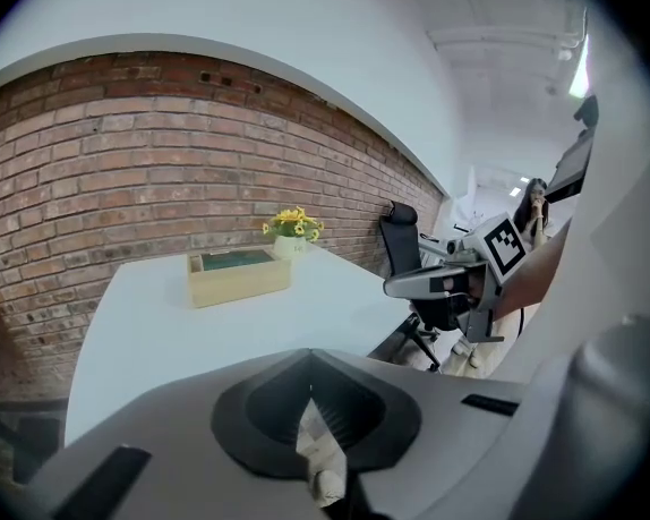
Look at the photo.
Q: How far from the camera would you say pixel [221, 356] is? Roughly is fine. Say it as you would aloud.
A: Eight inches.
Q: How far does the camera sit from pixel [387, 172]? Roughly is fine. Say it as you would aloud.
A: Forty-six inches.
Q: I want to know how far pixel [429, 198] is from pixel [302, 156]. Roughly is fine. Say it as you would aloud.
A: Seventy-eight inches.
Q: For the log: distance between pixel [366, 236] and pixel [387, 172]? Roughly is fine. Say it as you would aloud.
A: Twenty inches.
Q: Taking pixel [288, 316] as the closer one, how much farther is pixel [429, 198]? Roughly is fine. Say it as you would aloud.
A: Sixty-five inches.
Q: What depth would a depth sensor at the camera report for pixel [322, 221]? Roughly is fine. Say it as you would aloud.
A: Thirty-six inches.
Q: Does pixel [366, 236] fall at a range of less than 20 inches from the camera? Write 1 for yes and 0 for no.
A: 0
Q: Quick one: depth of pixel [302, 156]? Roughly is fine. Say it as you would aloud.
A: Twenty-seven inches.
